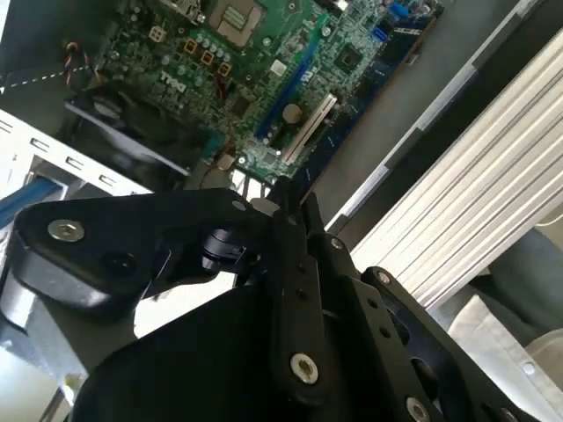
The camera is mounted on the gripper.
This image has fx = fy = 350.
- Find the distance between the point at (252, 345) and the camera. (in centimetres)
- 7.3cm
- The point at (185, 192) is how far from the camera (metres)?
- 0.106m
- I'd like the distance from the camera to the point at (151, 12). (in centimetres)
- 31.8cm
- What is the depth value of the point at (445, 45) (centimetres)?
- 29.3cm
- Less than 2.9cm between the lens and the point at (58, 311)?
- no
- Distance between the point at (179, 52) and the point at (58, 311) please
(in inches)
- 12.8in
